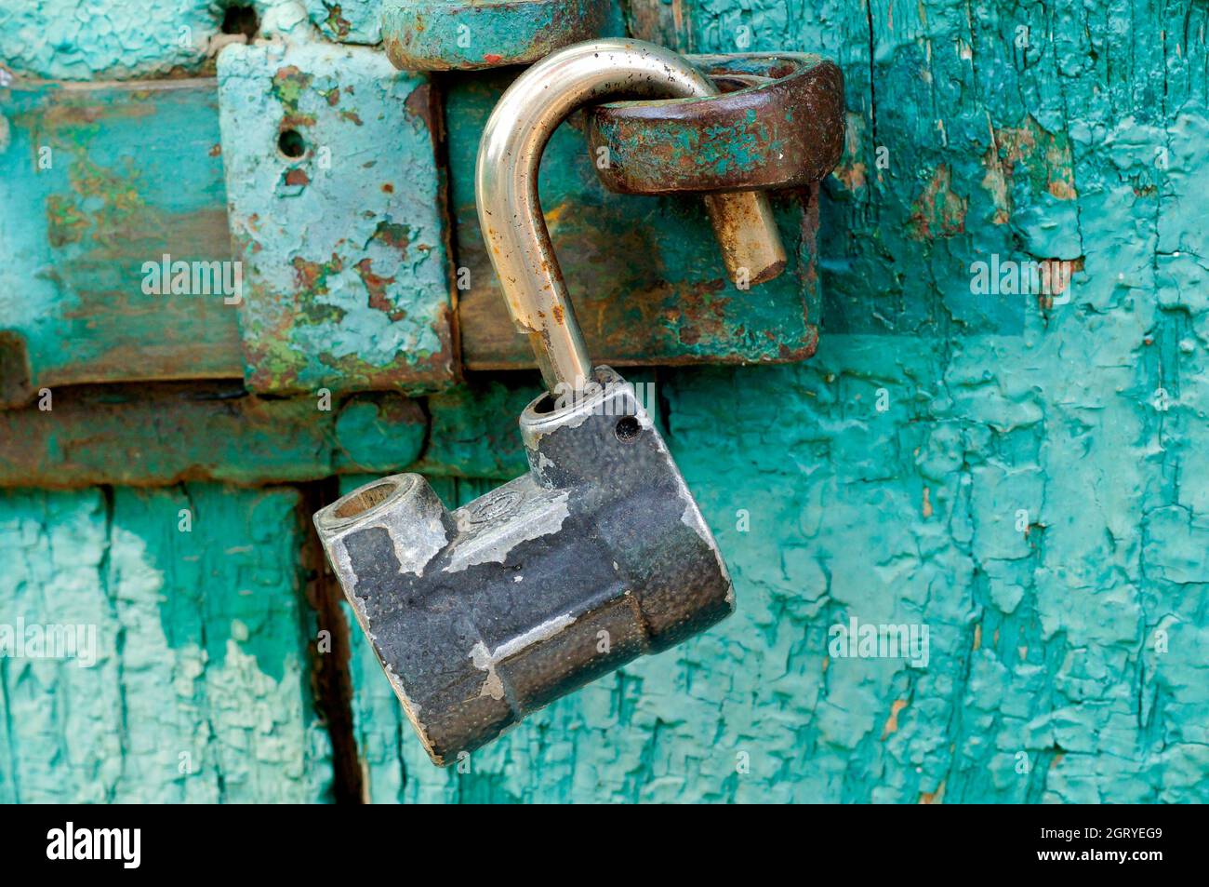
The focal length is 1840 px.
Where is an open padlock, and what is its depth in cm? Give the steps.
Position in the image: (576, 495)
Opposite edges: (494, 737), (615, 40)
Size in pixels = √((615 − 494)² + (737 − 40)²) = 707 px
Real size ≈ 12.2 cm
Distance from the camera = focal length × real size / size in pixels = 1840 × 12.2 / 707 = 31.8 cm
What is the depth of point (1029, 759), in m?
0.37
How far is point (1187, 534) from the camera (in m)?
0.35
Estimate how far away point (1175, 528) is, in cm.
35.2
